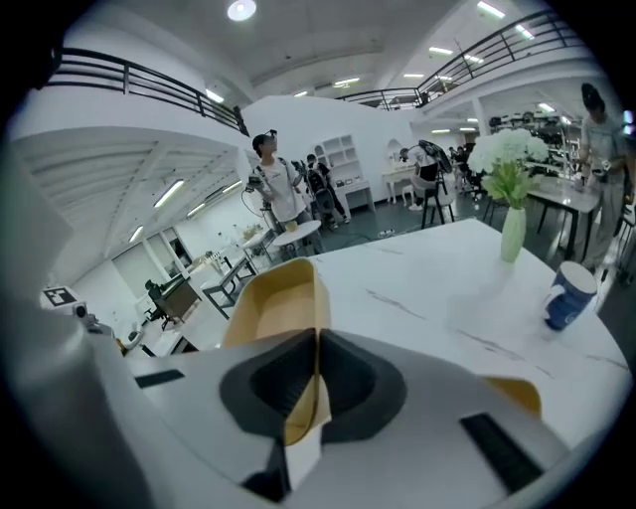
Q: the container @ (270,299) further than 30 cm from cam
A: No.
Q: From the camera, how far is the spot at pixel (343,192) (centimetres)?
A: 327.2 cm.
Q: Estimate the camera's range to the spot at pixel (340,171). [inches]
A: 128.2 in.
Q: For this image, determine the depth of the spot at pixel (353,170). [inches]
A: 127.5 in.
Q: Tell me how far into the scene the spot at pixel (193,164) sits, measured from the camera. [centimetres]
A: 240.4 cm.
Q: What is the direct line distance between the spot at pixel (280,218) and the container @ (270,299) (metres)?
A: 1.504 m.
